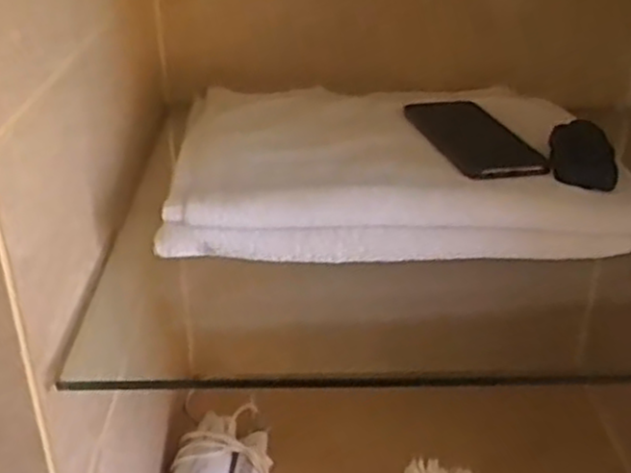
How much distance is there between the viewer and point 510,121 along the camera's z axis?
768mm

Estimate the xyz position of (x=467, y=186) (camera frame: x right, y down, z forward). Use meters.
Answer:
(0.126, -0.041, 0.633)

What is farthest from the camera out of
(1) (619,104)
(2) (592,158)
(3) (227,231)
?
(1) (619,104)

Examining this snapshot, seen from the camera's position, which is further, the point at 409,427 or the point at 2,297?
the point at 409,427

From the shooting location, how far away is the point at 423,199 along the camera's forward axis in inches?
24.37

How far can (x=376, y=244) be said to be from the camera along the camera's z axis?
0.618 m

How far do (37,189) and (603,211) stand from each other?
44.2 centimetres

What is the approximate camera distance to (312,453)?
98.4 centimetres

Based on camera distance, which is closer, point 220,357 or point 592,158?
point 592,158

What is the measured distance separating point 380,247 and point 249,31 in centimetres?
46.9

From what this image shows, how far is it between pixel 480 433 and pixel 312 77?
1.643 ft

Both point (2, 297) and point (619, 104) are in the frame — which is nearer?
point (2, 297)

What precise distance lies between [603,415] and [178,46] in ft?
2.445

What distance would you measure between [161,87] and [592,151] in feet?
1.669

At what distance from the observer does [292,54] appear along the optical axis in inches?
38.48

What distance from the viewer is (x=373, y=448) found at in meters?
0.977

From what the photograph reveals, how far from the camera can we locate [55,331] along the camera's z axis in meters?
0.530

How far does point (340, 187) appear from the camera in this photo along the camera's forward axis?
0.623 m

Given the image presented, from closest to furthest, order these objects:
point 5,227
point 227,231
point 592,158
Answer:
1. point 5,227
2. point 227,231
3. point 592,158

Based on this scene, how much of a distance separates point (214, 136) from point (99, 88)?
112 mm

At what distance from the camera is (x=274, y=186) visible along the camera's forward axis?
624 millimetres

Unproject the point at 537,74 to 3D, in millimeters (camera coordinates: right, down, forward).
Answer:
(300, -219, 1032)

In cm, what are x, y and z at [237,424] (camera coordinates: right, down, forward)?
(-10.1, 24.3, 99.5)
